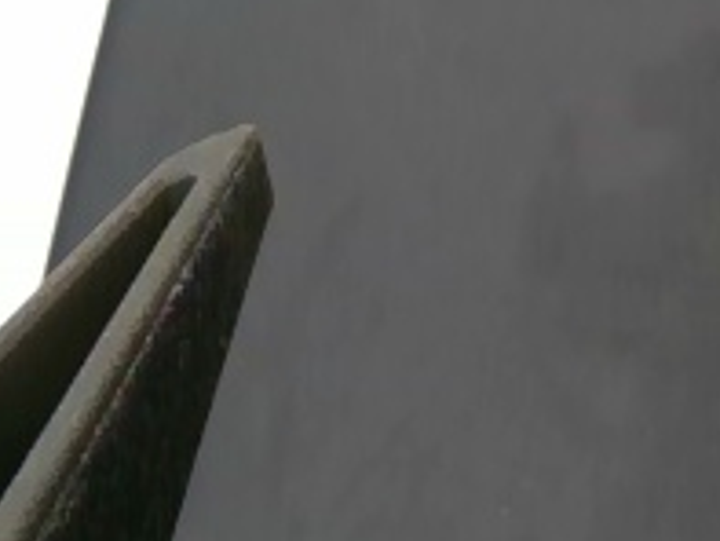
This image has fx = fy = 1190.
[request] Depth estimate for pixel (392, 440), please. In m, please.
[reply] 0.391 meters
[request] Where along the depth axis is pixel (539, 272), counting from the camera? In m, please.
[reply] 0.392 meters
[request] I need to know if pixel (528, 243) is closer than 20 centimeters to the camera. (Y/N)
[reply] N
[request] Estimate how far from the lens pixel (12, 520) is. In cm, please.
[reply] 8.3 centimeters
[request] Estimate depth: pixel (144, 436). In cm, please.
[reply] 9.7 centimeters
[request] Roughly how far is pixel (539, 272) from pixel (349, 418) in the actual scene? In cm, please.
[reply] 7.7 centimeters
